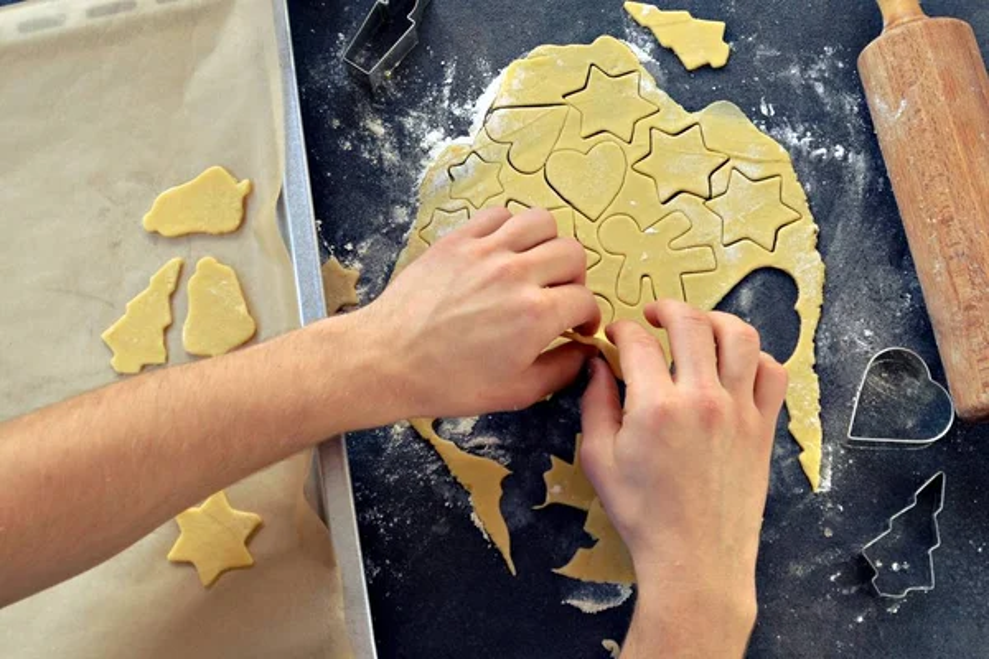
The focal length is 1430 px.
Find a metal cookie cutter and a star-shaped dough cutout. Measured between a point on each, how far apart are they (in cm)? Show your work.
Metal cookie cutter: at (892, 526), depth ≈ 92.1 cm
Star-shaped dough cutout: at (215, 537), depth ≈ 87.9 cm
Offset across the image ≈ 42.9 cm
Depth offset = 92.1 − 87.9 = 4.2 cm
Total distance = √(offset across the image² + depth offset²) = √(42.9² + 4.2²) = 43.1 cm
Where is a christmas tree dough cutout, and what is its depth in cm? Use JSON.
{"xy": [144, 323], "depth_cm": 92.0}
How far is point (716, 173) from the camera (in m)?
0.958
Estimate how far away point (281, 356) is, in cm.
81.1
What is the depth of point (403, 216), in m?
0.968
